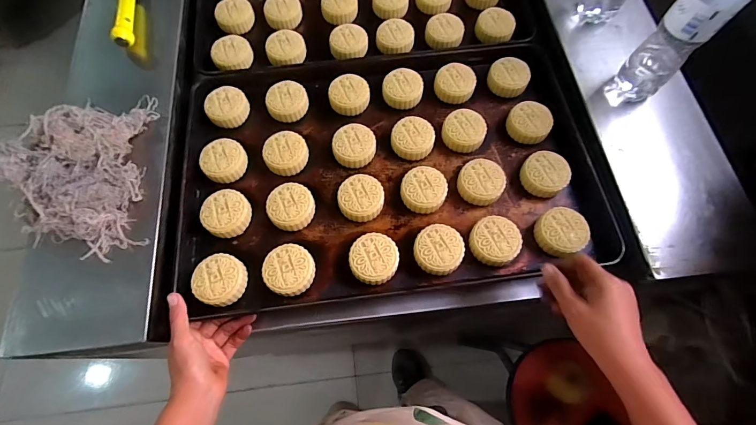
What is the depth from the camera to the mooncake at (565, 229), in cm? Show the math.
Edges: (533, 231), (590, 231)
Actual span parallel to the image plane ≈ 8.0 cm
Span in pixels = 590 - 533 = 57 px
Focal length ≈ 370 px
Distance from the camera = focal length · actual span / span in pixels = 370 · 8.0 / 57 = 51.9 cm
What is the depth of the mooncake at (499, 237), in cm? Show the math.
Edges: (468, 240), (522, 240)
Actual span parallel to the image plane ≈ 7.5 cm
Span in pixels = 522 - 468 = 54 px
Distance from the camera = focal length · actual span / span in pixels = 370 · 7.5 / 54 = 51.4 cm
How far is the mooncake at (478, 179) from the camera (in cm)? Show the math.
Edges: (456, 182), (506, 182)
Actual span parallel to the image plane ≈ 7.4 cm
Span in pixels = 506 - 456 = 50 px
Distance from the camera = focal length · actual span / span in pixels = 370 · 7.4 / 50 = 54.8 cm
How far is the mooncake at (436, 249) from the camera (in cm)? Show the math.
Edges: (413, 249), (465, 249)
Actual span parallel to the image plane ≈ 7.1 cm
Span in pixels = 465 - 413 = 52 px
Distance from the camera = focal length · actual span / span in pixels = 370 · 7.1 / 52 = 50.5 cm
